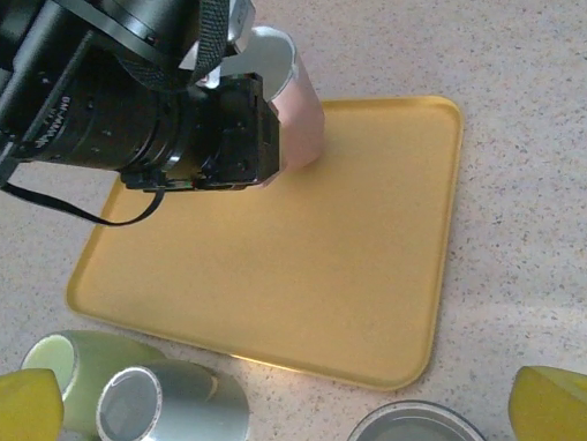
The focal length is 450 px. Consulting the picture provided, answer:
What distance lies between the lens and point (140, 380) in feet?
0.964

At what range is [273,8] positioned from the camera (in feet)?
1.948

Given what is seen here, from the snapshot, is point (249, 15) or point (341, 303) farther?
point (341, 303)

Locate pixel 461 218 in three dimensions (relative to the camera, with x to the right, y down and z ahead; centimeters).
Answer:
(13.8, -0.1, 37.4)

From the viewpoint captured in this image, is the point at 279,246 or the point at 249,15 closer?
the point at 249,15

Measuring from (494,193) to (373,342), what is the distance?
157 mm

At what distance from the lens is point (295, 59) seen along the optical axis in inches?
13.69

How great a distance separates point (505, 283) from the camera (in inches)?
13.39

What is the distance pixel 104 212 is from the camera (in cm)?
51.8

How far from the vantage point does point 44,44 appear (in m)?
0.150

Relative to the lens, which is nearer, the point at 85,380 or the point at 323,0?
the point at 85,380

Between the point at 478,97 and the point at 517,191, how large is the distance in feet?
0.345

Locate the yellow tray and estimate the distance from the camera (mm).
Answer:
(287, 264), 408 mm

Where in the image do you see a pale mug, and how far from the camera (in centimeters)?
(288, 105), 36.2 centimeters

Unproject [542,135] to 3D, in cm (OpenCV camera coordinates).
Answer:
(20.8, -7.1, 38.3)

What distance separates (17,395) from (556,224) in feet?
1.203

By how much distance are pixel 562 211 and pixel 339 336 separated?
0.643ft

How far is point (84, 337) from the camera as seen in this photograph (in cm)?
34.1

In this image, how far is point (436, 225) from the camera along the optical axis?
1.233ft
